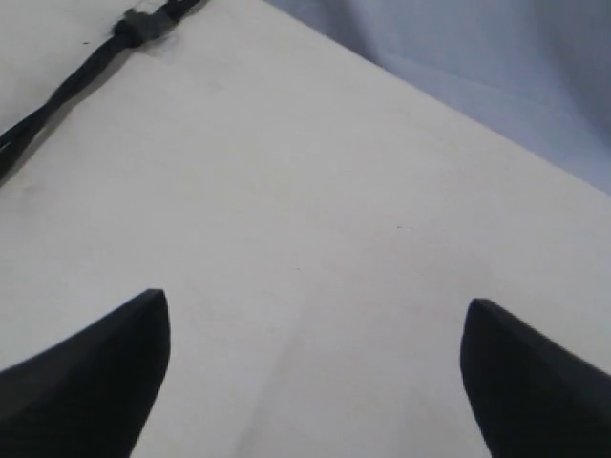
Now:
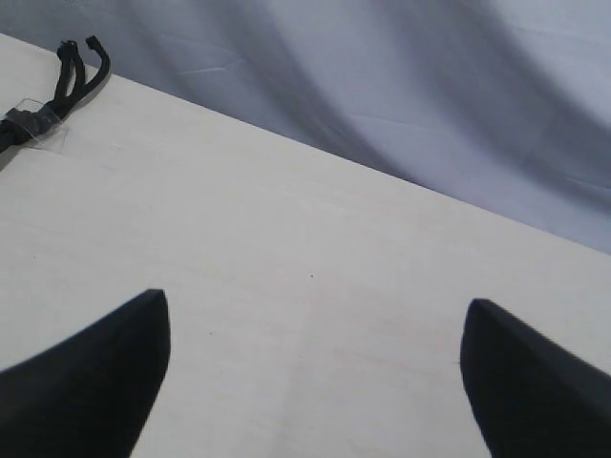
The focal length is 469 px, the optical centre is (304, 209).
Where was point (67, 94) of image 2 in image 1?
[180, 0]
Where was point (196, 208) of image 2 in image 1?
[297, 141]
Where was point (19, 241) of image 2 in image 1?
[131, 149]
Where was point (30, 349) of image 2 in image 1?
[138, 257]
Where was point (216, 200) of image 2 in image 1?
[317, 136]
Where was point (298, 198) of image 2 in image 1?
[399, 146]
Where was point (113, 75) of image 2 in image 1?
out of view
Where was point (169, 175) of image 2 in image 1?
[274, 101]
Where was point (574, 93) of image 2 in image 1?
out of view
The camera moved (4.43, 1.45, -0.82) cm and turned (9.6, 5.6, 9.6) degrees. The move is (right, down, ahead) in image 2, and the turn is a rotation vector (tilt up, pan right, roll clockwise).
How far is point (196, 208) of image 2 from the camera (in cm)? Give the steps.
Match in image 1: (297, 141)
Lens distortion: small
With the camera's turn undone = (297, 141) rotated by (-9.6, -5.6, -9.6) degrees = (247, 226)
Parallax in x = 247 - 196 = 51 px
Pixels from centre = 247 - 304 = -57 px
Depth = (focal length * move right - pixels from centre * move ahead) / parallax = (469 * 4.43 - (-57) * (-0.82)) / 51 = (2077.67 - 46.74) / 51 = 2030.93 / 51 = 39.8 cm
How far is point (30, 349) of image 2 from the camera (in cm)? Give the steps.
Match in image 1: (138, 257)
Lens distortion: small
With the camera's turn undone = (138, 257) rotated by (-9.6, -5.6, -9.6) degrees = (95, 376)
Parallax in x = 95 - 30 = 65 px
Pixels from centre = 95 - 304 = -209 px
Depth = (focal length * move right - pixels from centre * move ahead) / parallax = (469 * 4.43 - (-209) * (-0.82)) / 65 = (2077.67 - 171.38) / 65 = 1906.29 / 65 = 29.3 cm
